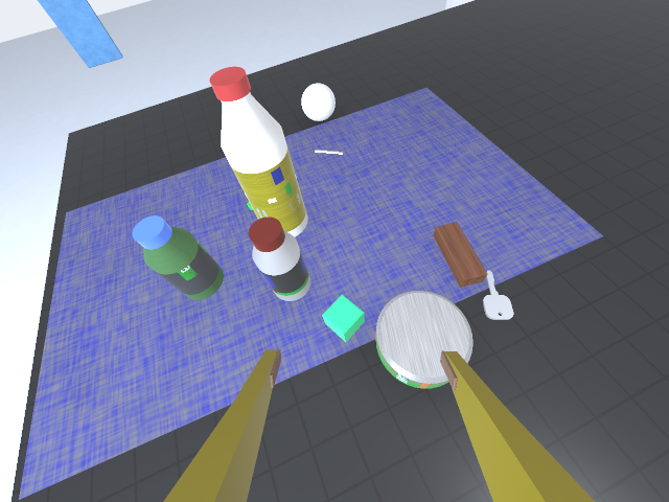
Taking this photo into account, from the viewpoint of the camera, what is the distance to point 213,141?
519 mm

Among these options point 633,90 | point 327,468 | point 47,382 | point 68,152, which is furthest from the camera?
point 68,152

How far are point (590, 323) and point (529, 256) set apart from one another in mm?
84

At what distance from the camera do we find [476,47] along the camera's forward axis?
1.947 feet

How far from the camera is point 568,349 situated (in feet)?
0.91

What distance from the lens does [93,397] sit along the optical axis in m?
0.30

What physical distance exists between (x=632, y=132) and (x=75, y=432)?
766mm

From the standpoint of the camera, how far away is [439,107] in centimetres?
50.1

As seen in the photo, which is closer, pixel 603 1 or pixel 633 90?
pixel 633 90

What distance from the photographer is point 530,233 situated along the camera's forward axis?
349 mm

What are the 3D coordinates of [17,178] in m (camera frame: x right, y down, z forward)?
(-1.917, -0.439, 1.793)

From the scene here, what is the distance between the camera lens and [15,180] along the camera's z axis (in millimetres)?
1784

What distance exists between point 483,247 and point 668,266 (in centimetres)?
18.0

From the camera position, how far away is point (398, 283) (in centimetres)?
33.3

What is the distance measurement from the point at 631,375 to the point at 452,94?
463 mm

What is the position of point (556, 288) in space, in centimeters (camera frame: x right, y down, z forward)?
(23.3, 3.9, 31.1)

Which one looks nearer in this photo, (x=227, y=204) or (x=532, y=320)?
(x=532, y=320)
